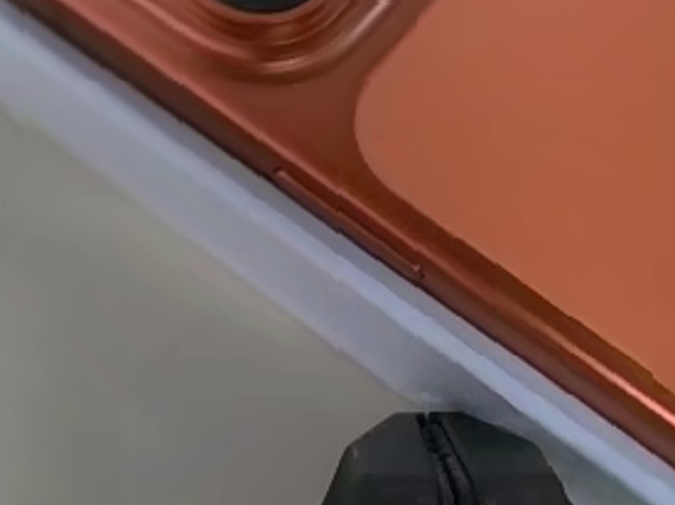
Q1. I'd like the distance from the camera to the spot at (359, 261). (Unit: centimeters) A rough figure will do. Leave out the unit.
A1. 9

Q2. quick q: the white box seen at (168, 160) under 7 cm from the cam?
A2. no

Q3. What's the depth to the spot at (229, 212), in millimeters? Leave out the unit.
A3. 94

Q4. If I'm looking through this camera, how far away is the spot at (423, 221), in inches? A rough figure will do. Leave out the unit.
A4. 3

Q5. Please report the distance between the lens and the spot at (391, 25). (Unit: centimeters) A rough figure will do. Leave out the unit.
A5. 10

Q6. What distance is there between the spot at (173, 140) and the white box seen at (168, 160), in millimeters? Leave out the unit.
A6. 2

